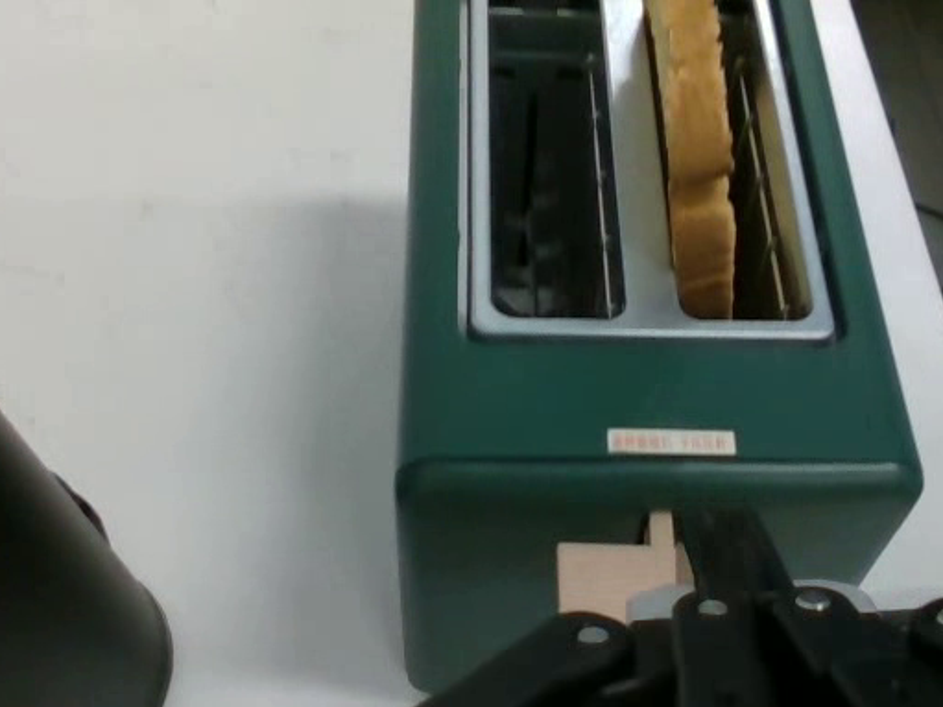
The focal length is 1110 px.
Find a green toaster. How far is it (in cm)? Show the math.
Location: (571, 407)
Opposite edges: (405, 345), (888, 345)
Apparent size = 888 - 405 = 483 px
Actual size ≈ 12.1 cm
Depth = focal length · actual size / apparent size = 1110 · 12.1 / 483 = 27.8 cm
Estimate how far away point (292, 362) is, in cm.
45.4
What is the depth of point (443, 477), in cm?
25.5
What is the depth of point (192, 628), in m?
0.390
